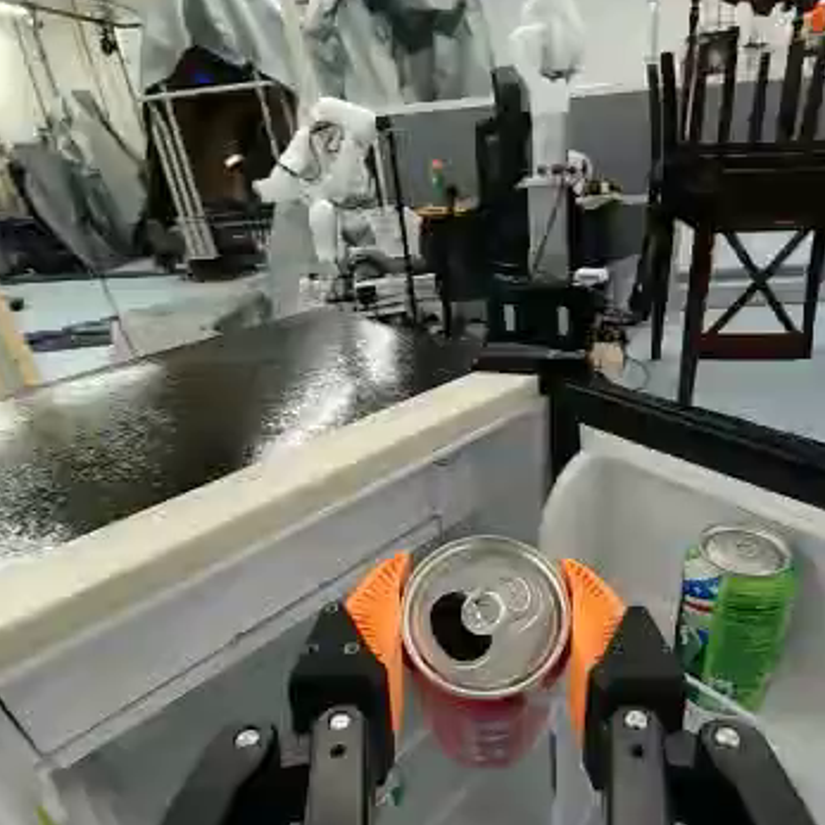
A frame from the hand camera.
Query: What is the longest measurement of the green can at (x=738, y=569), in cm? Just the number.
Result: 10.3
